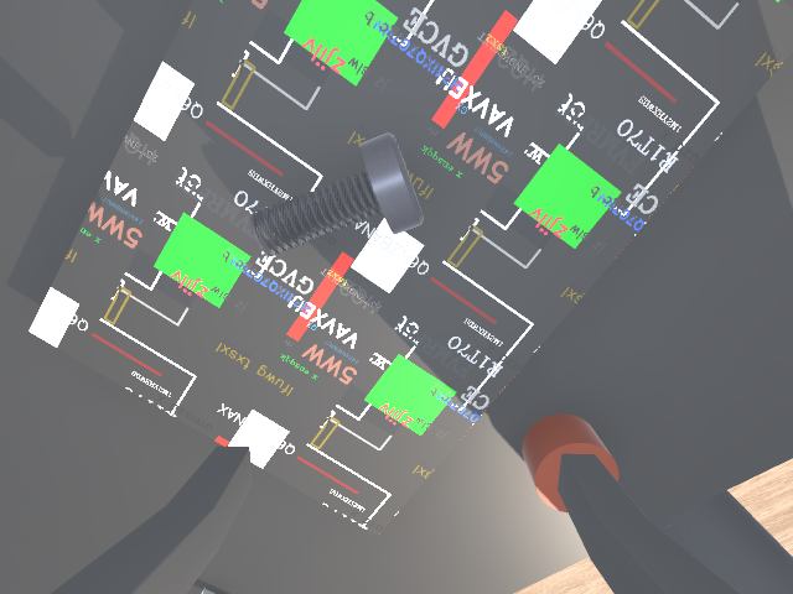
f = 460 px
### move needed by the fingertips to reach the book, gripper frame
Left 1.6 cm, then up 2.8 cm, then forward 6.1 cm

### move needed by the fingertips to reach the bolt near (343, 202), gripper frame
Left 1.9 cm, then up 6.7 cm, then forward 3.9 cm

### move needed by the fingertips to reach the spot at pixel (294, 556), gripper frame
Left 5.5 cm, then down 10.6 cm, then forward 8.0 cm

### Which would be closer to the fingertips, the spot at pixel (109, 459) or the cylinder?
The cylinder

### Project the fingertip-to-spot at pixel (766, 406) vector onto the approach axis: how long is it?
7.7 cm

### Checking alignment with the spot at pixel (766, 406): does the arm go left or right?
Right

